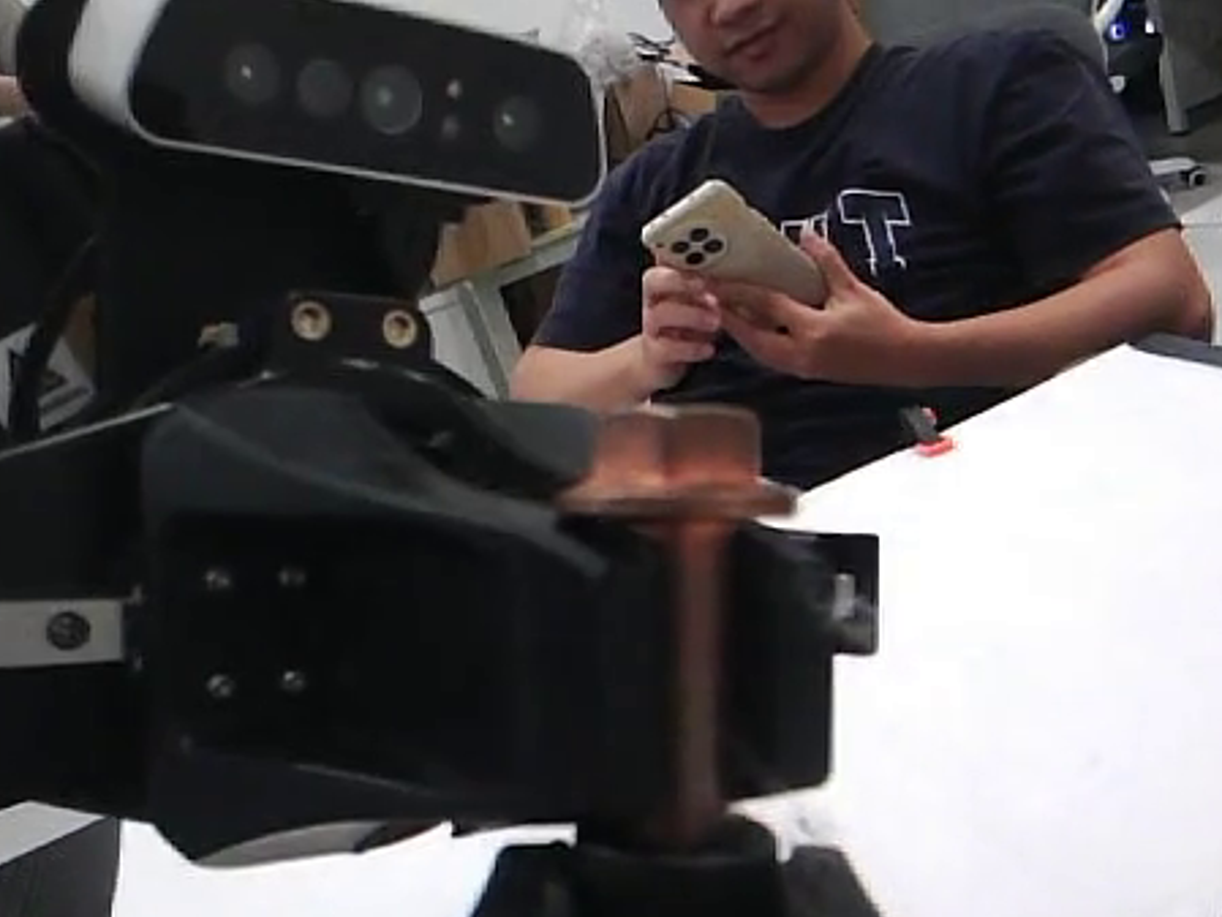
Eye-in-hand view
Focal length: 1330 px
the depth at the sleeve at pixel (1073, 191)?
100.2 cm

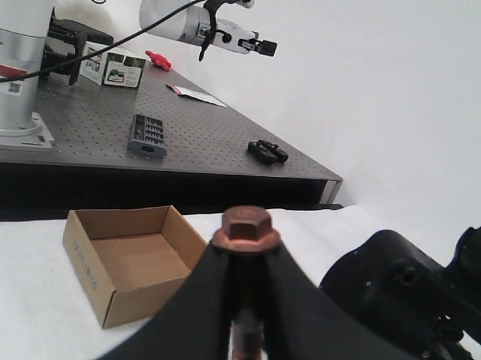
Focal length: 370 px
the depth at the box at pixel (132, 256)?
49.9 cm

